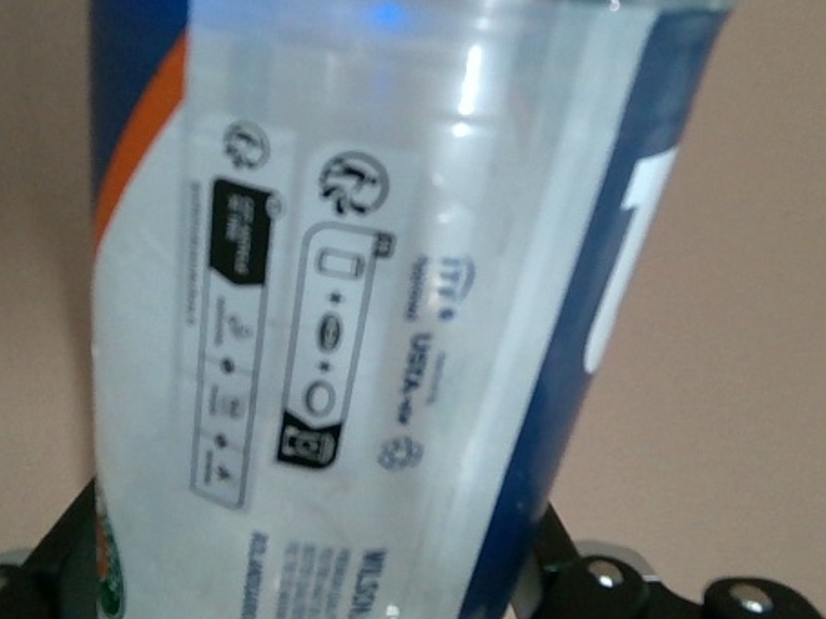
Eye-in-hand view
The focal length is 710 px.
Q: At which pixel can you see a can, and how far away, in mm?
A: (376, 285), 86 mm
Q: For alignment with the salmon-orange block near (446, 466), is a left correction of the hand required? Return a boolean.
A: no salmon-orange block in view
